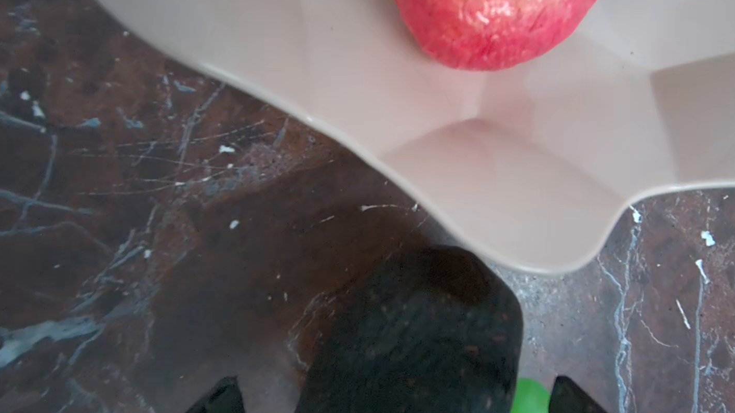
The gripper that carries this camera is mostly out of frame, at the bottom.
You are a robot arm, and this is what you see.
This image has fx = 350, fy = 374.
Operator: what's the in-plane offset to the loose avocado seen at 405,374 from the tool tip's line
A rough figure will do. Use a full sentence.
Robot: Centering the claw on the loose avocado seen at 405,374 means moving it 0.00 metres to the right and 0.01 metres up.
